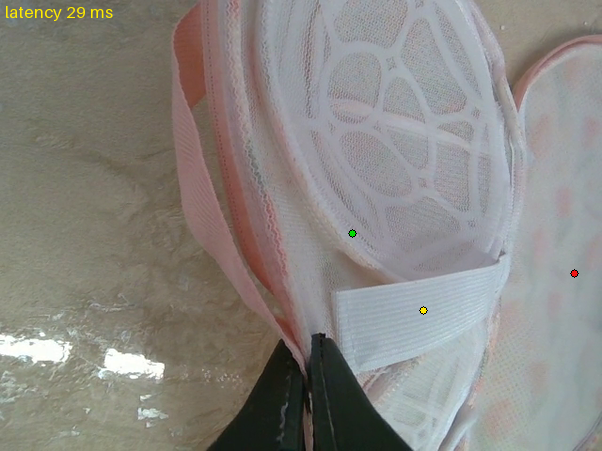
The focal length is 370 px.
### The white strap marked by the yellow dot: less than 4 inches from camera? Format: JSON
{"result": false}

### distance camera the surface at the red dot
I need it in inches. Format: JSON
{"result_in": 10.5}

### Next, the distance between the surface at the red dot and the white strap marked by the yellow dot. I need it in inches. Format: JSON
{"result_in": 7.4}

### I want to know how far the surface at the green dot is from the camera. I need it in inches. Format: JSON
{"result_in": 6.8}

